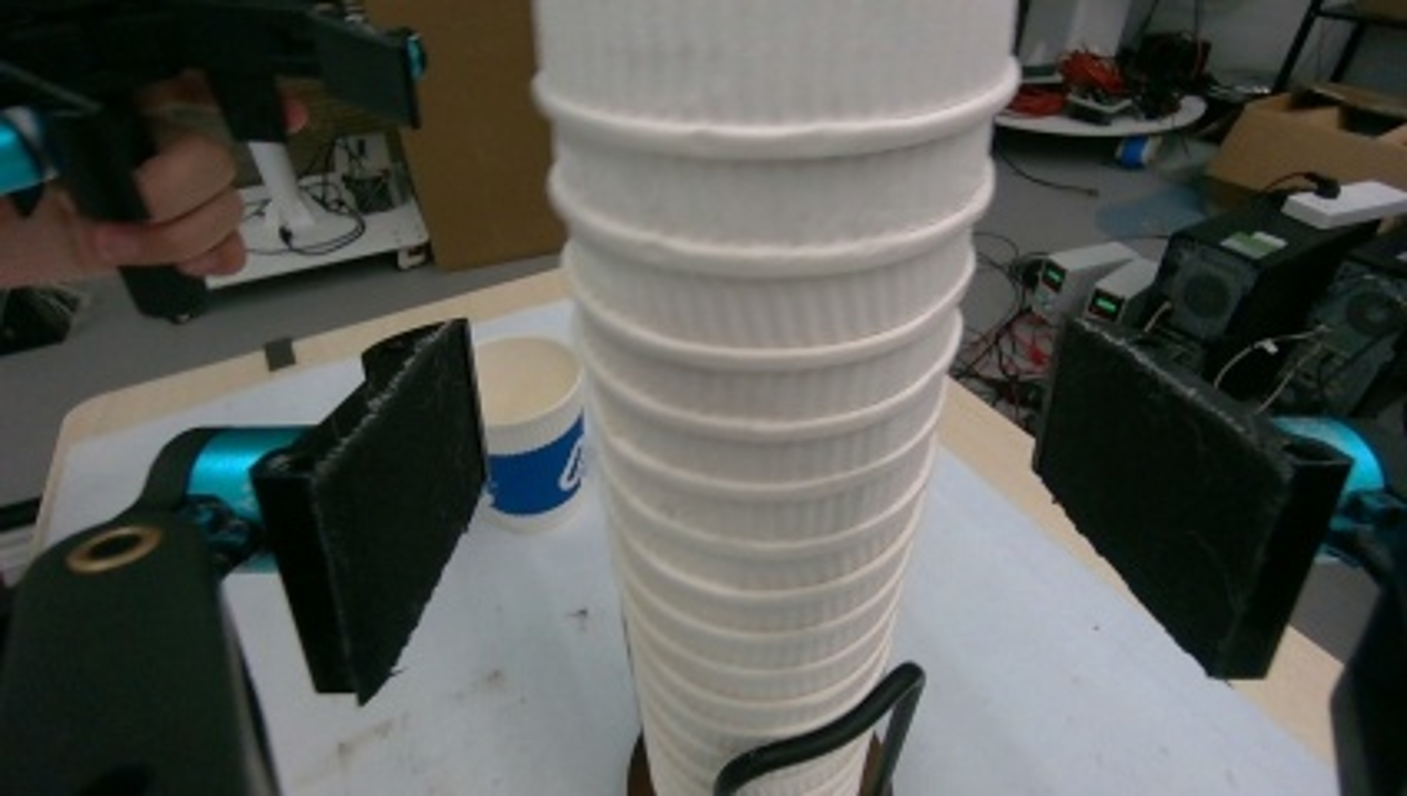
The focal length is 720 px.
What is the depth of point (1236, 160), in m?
2.172
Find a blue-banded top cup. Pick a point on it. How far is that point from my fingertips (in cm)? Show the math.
Where the fingertips would meet: pixel (760, 439), depth ≈ 11.2 cm
Blue-banded top cup: pixel (529, 369), depth ≈ 39.7 cm
Ahead = object depth - fingertip depth = 39.7 - 11.2 = 28.5 cm
Right of the fingertips ≈ -10.4 cm
Down from the fingertips ≈ -2.1 cm
Total distance = √(ahead² + right² + down²) = √(28.5² + (-10.4)² + (-2.1)²) = 30.4 cm
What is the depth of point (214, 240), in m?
0.246
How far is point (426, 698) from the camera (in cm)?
33.4
